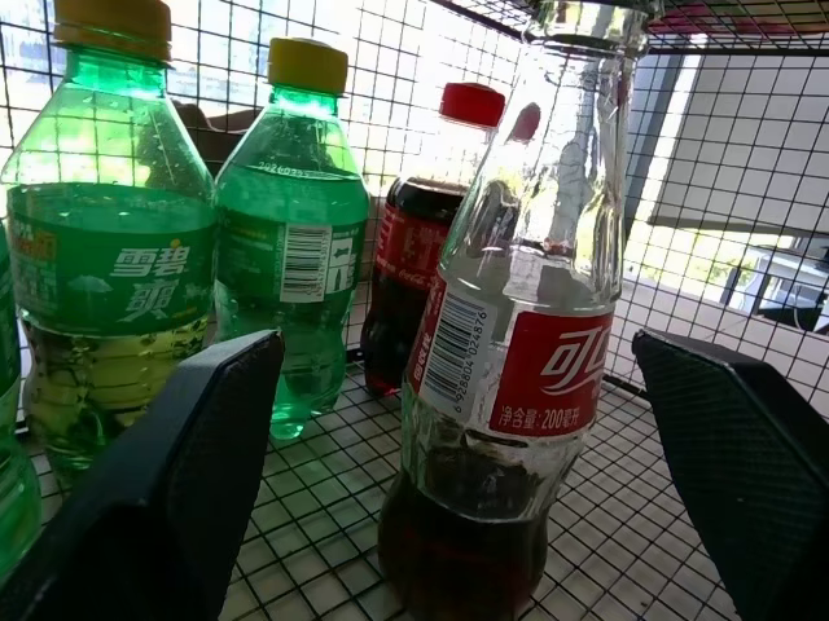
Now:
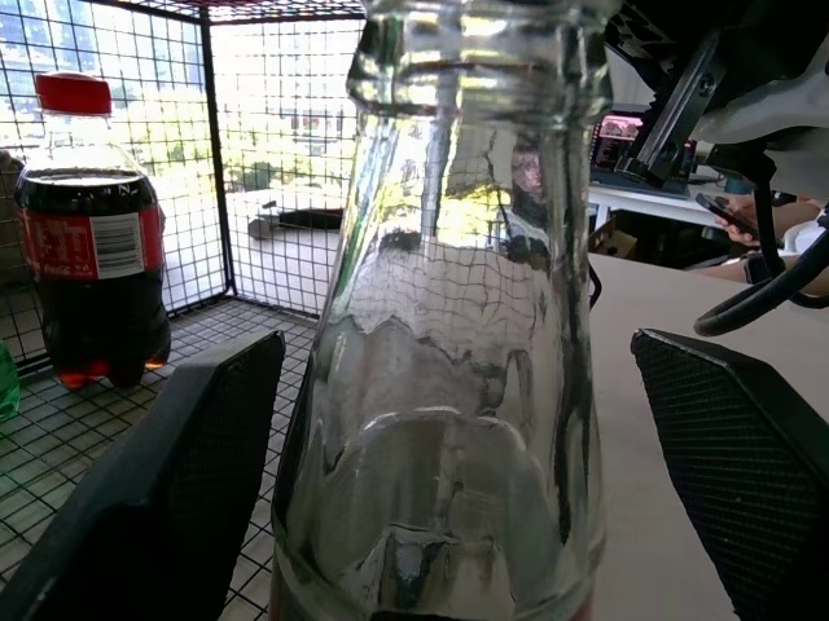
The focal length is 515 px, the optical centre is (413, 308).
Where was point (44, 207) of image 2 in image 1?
[423, 214]
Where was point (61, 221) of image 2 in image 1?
[434, 230]
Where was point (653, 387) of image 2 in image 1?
on the gripper
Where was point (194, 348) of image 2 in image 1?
hidden
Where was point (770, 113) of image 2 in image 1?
out of view
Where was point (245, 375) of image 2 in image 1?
on the gripper
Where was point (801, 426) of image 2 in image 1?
on the gripper
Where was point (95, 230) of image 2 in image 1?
hidden
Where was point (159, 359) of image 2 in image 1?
hidden
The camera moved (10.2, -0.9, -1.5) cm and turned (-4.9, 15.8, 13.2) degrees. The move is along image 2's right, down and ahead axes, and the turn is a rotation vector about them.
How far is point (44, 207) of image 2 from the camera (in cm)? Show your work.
Same point in image 1: (423, 214)
Lens distortion: small
Without the rotation = (423, 214) rotated by (4.9, -15.8, -13.2) degrees = (249, 180)
Disparity in x = 249 - 44 = 205 px
Pixels from centre = 249 - 413 = -164 px
Depth = (focal length * move right - pixels from centre * move ahead) / disparity = (515 * 10.2 - (-164) * (-1.5)) / 205 = (5253 - 246) / 205 = 5007 / 205 = 24.4 cm
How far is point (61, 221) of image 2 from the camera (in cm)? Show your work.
Same point in image 1: (434, 230)
Lens distortion: small
Without the rotation = (434, 230) rotated by (4.9, -15.8, -13.2) degrees = (265, 195)
Disparity in x = 265 - 61 = 204 px
Pixels from centre = 265 - 413 = -148 px
Depth = (focal length * move right - pixels from centre * move ahead) / disparity = (515 * 10.2 - (-148) * (-1.5)) / 204 = (5253 - 222) / 204 = 5031 / 204 = 24.7 cm
